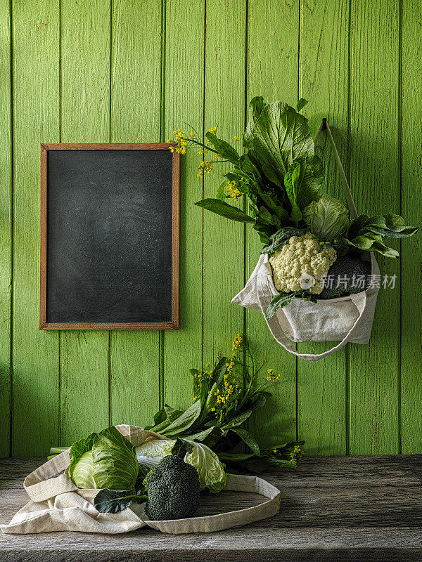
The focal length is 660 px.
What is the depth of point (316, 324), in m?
1.473
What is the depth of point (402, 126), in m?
1.666
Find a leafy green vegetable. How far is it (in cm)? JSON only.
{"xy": [277, 137], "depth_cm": 141.7}
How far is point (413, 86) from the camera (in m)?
1.663
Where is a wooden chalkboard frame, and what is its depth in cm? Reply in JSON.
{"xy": [43, 235], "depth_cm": 163.3}
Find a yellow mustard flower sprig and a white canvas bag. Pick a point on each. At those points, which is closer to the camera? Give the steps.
Yellow mustard flower sprig: at (195, 140), depth ≈ 164.1 cm
White canvas bag: at (310, 313), depth ≈ 146.2 cm
Comparison: 146.2 < 164.1
Closer to the camera: white canvas bag
